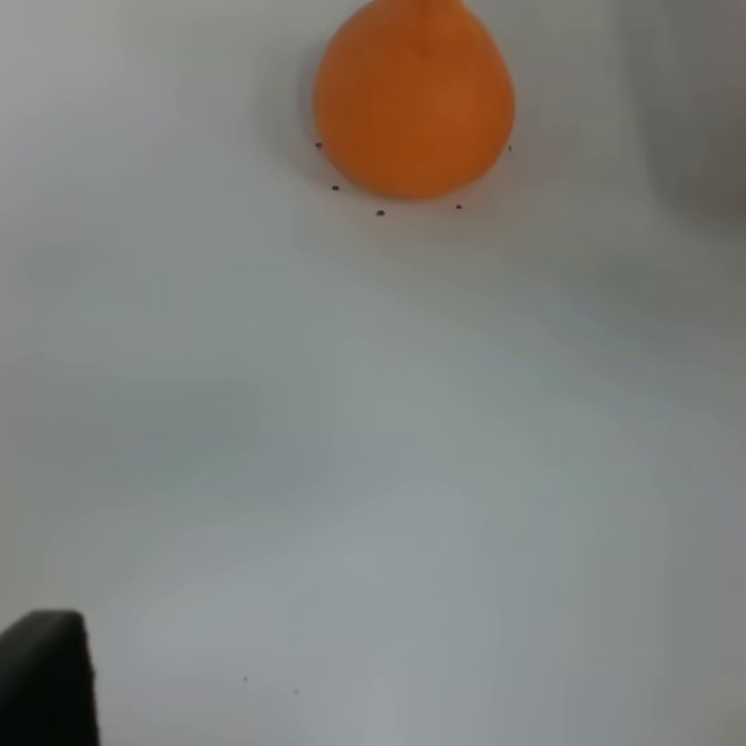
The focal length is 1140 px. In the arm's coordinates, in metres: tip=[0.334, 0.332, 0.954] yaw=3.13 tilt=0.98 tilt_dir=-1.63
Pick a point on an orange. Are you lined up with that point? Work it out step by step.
Orange: pixel (416, 91)
Spot straight below the gripper: below the picture
Error right in the picture ≈ 0.011 m
Error up in the picture ≈ 0.302 m
Picture right, in the arm's axes = (cos(yaw), sin(yaw)) = (cos(3.13), sin(3.13)) = (-1.000, 0.012)
Picture up, in the arm's axes = (-sin(yaw), cos(yaw)) = (-0.012, -1.000)
Move = error right × picture right + error up × picture up = 0.011 × (-1.000, 0.012) + 0.302 × (-0.012, -1.000) = (-0.015, -0.302) m
New position = tip + move = (0.334, 0.332) + (-0.015, -0.302) = (0.319, 0.030) m
Distance to move = √((-0.015)² + (-0.302)²) = 0.302 m
Lined up (within 0.02 m)? 0.302 ≥ 0.02, so no
